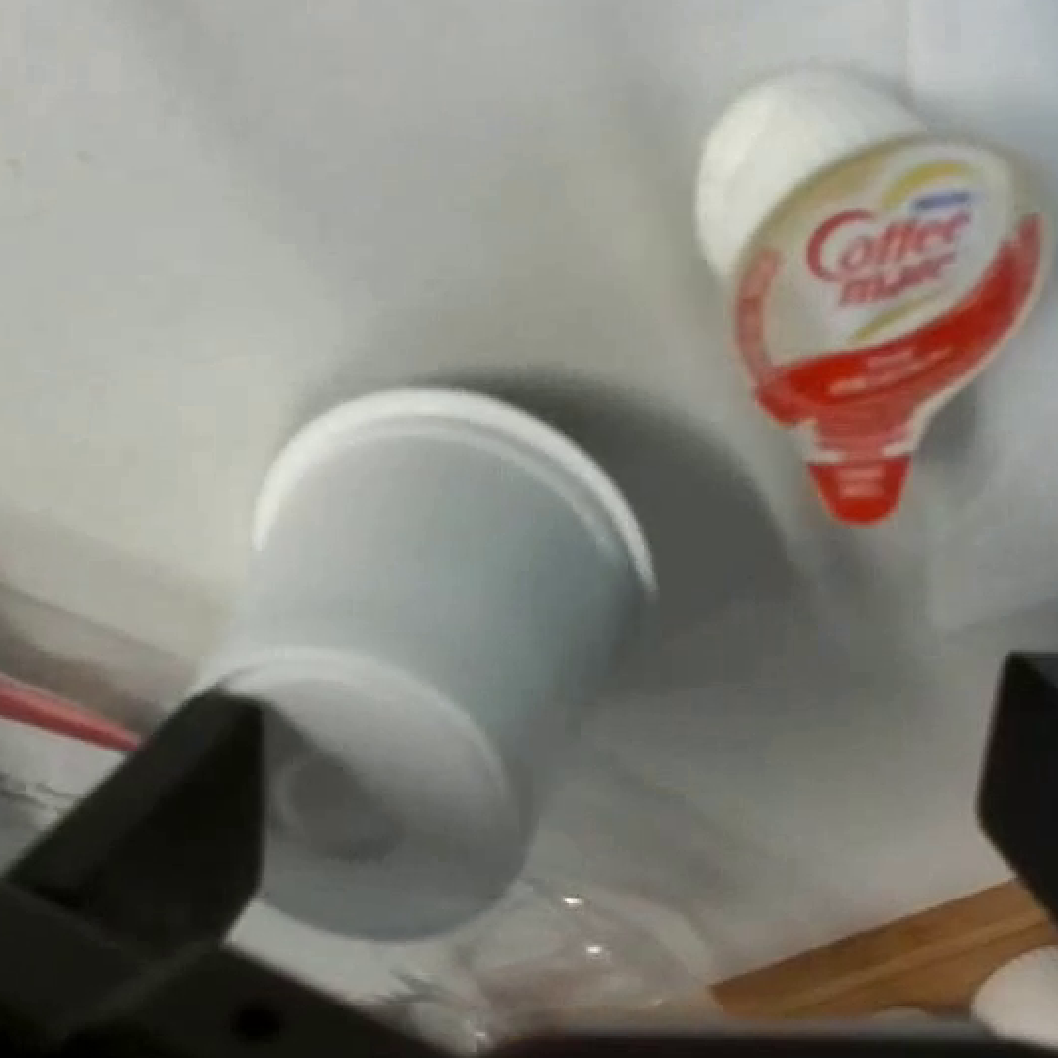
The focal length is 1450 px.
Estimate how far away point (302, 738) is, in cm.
15.0
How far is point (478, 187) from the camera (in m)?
0.165
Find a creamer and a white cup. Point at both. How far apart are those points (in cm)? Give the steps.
Creamer: pixel (874, 290), depth ≈ 15.2 cm
White cup: pixel (438, 567), depth ≈ 15.6 cm
Gap across the image ≈ 5.4 cm
Depth gap = 15.6 - 15.2 = 0.4 cm
Distance = √(gap across the image² + depth gap²) = √(5.4² + 0.4²) = 5.4 cm
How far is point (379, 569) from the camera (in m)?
0.155
